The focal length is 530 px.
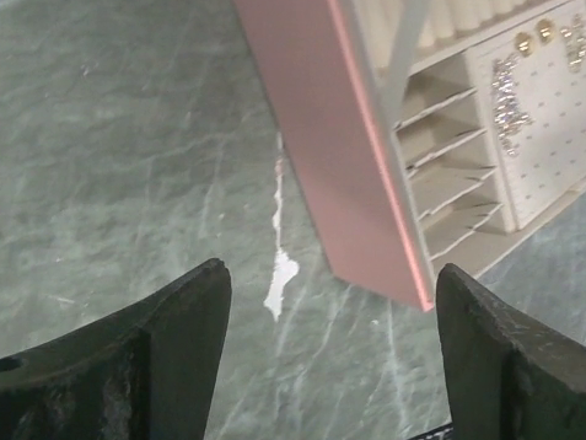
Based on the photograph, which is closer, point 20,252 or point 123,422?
point 123,422

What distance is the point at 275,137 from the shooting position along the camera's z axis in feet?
0.905

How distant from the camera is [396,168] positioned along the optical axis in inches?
8.35

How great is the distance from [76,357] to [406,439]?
1.051 ft

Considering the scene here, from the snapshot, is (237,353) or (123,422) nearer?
(123,422)

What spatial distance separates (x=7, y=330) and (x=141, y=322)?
15.8 centimetres

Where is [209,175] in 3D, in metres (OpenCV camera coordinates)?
(-0.039, -0.022, 0.261)

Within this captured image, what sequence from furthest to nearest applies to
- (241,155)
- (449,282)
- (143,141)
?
(241,155) → (143,141) → (449,282)

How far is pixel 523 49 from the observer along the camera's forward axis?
25.1 centimetres

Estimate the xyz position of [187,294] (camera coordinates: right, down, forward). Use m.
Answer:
(-0.022, 0.016, 0.117)

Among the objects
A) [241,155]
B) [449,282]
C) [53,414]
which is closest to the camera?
[53,414]

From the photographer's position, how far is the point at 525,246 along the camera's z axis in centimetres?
39.6

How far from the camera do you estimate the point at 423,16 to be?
224mm

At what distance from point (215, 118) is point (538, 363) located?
209 mm

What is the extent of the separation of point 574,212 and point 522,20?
234mm

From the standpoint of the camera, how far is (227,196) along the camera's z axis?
268 millimetres

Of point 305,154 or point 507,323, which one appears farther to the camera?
point 305,154

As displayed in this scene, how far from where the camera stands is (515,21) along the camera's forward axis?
24.5cm

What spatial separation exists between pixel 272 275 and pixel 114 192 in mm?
91

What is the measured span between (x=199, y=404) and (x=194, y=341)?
0.016m

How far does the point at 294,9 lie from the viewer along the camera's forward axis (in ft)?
0.692

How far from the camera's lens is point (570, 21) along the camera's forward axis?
0.881 ft

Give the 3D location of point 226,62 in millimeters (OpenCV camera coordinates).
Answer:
(-31, -76, 257)
